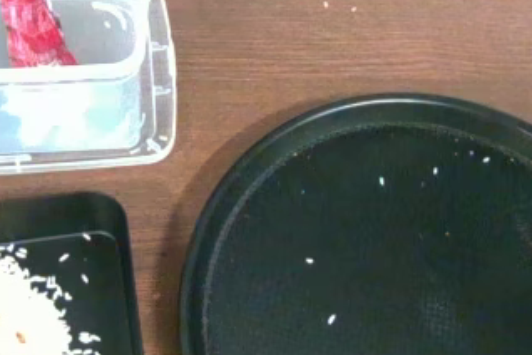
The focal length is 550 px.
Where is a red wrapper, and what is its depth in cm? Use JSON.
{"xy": [35, 36], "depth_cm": 42.5}
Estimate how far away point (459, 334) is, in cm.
37.6
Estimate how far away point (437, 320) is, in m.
0.379
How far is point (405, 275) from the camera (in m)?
0.390
